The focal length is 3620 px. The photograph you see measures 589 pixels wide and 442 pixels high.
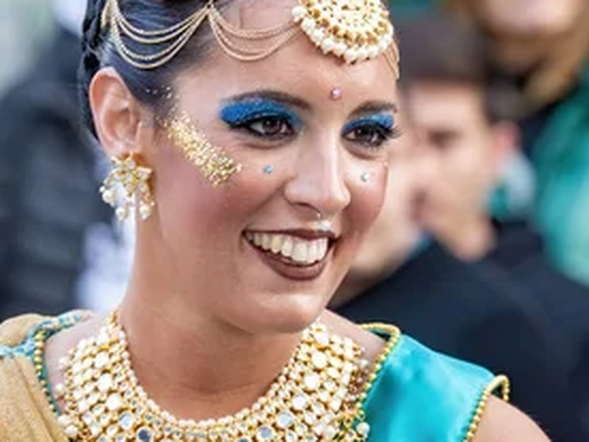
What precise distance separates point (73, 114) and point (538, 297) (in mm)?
1490

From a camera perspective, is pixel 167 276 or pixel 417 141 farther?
pixel 417 141

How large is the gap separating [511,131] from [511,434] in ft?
12.8

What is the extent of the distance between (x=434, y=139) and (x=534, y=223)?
1.10 meters

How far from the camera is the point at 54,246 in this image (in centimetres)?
777

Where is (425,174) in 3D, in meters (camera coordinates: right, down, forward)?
(0.26, -0.09, 7.21)

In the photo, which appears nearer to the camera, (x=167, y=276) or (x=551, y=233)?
(x=167, y=276)

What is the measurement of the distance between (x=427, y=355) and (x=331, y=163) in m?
0.40

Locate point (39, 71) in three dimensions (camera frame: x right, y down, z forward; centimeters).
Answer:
(-57, -34, 813)

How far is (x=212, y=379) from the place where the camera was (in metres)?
4.16

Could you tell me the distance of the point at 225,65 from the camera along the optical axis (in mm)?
3944

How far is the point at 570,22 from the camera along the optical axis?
854 centimetres

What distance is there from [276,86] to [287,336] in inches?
14.6

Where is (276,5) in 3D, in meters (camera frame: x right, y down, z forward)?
(-0.02, -0.24, 3.95)

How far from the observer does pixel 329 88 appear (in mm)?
3904

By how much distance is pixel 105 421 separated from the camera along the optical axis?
4190 millimetres

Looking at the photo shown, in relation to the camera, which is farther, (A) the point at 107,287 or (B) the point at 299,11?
(A) the point at 107,287

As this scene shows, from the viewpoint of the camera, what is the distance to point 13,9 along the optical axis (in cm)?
1006

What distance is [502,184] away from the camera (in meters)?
8.29

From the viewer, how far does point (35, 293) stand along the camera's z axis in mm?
7760

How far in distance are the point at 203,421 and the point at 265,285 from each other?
0.30 metres
